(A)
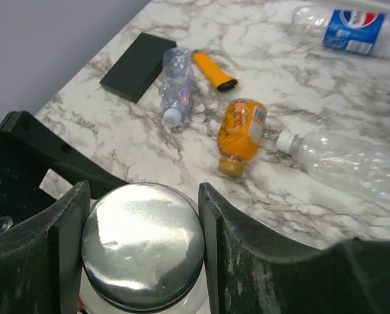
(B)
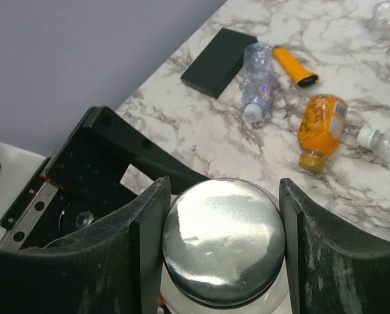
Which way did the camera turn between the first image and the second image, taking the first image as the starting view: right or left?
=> left
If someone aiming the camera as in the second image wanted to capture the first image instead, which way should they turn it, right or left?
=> right
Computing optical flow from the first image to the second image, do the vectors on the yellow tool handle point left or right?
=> right
